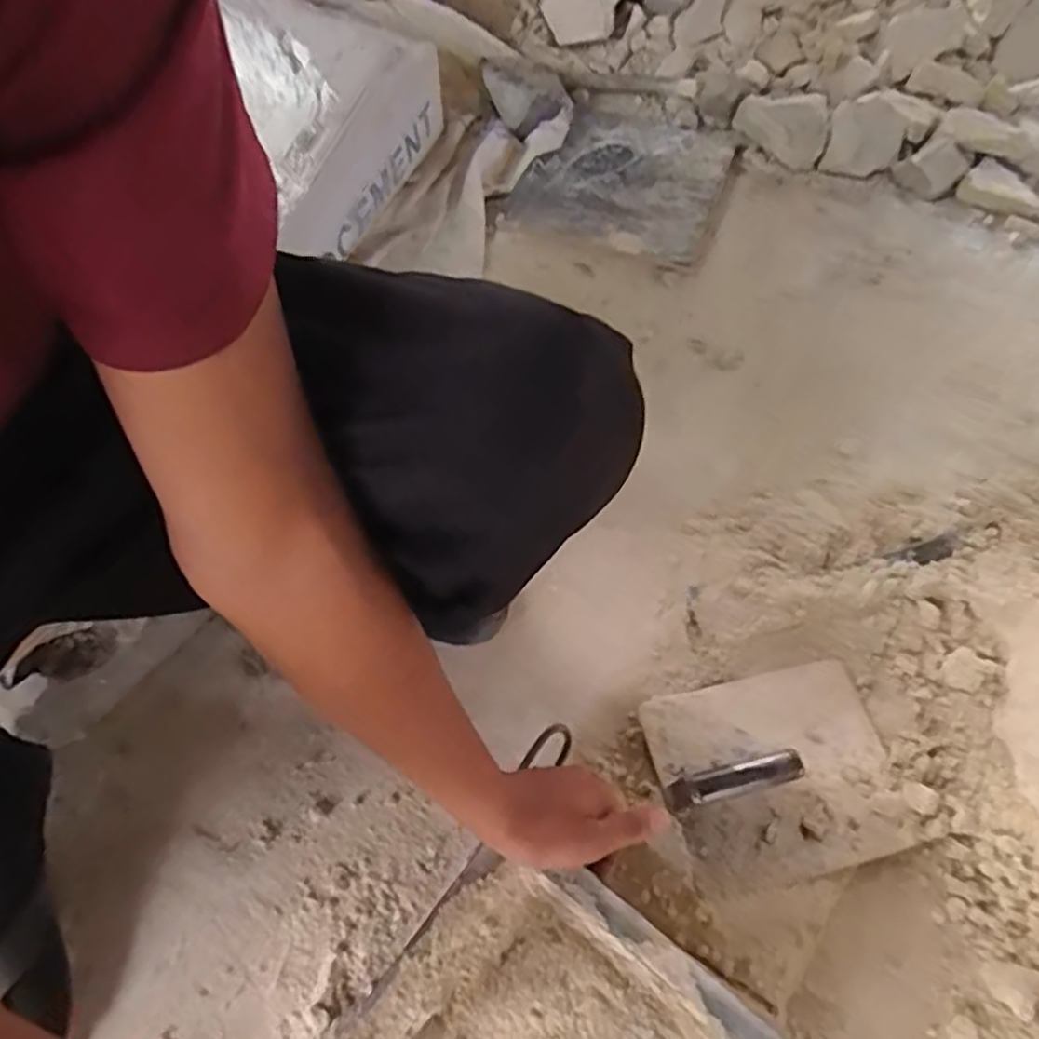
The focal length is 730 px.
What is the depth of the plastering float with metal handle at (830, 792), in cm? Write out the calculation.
Opposite edges: (651, 847), (924, 786)
Actual size ≈ 23.3 cm
Size in pixels = √((924 - 651)² + (847 - 786)²) = 280 px
Depth = focal length × actual size / size in pixels = 730 × 23.3 / 280 = 60.7 cm
